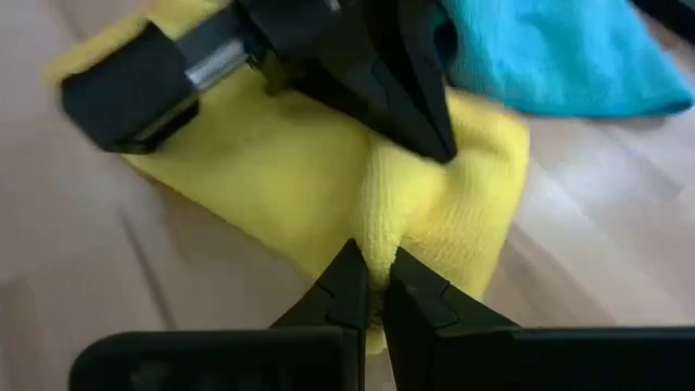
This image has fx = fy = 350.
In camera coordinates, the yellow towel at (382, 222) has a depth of 9.3 cm.
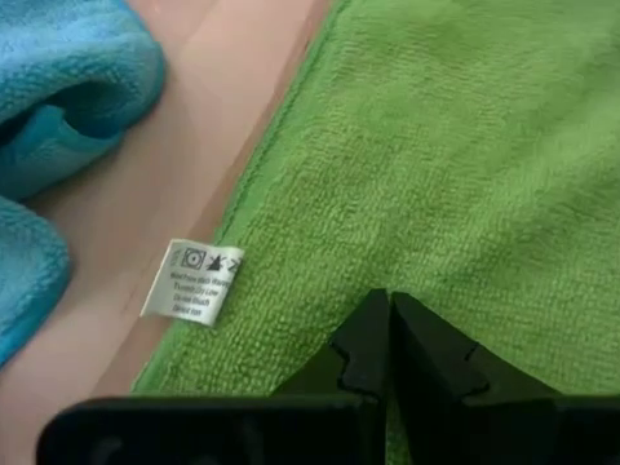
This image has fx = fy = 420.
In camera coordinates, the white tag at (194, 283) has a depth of 12.1 cm.
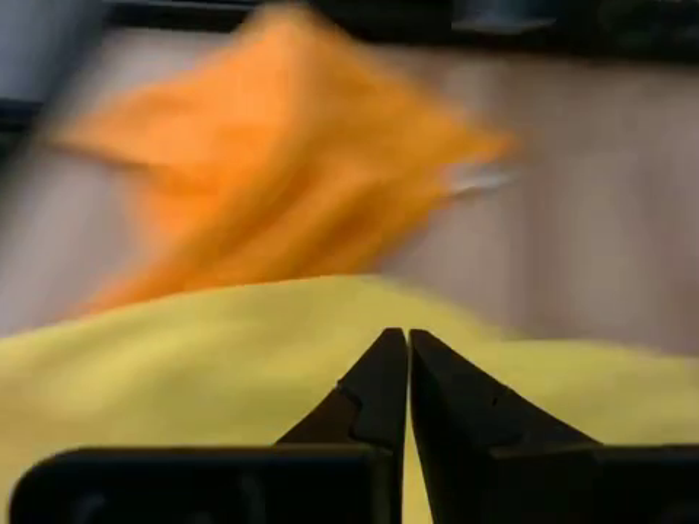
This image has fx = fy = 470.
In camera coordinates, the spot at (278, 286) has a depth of 23.6 cm.
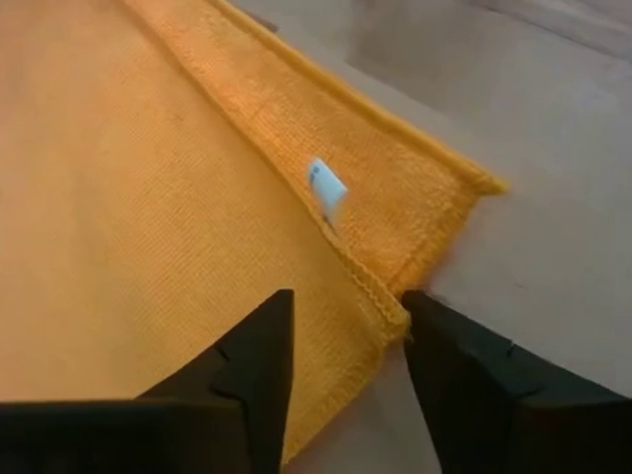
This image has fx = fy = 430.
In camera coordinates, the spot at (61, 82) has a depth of 19.7 cm.
